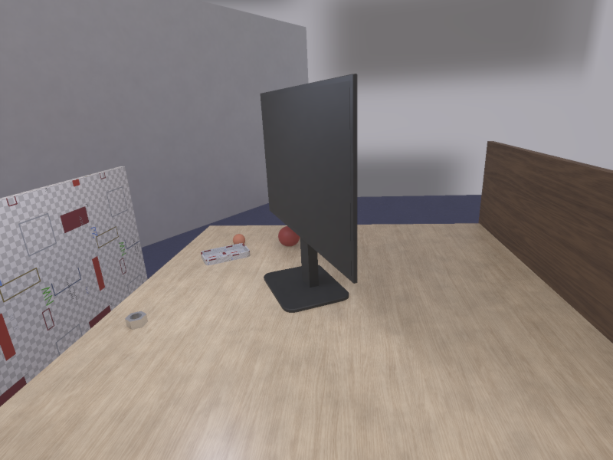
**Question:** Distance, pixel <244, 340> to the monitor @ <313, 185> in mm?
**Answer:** 348 mm

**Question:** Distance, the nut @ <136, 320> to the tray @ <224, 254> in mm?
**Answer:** 423 mm

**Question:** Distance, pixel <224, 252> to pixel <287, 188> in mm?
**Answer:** 390 mm

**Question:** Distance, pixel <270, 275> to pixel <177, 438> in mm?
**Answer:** 517 mm

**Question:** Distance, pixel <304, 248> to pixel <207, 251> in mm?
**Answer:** 419 mm

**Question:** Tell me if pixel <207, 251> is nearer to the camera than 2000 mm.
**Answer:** yep

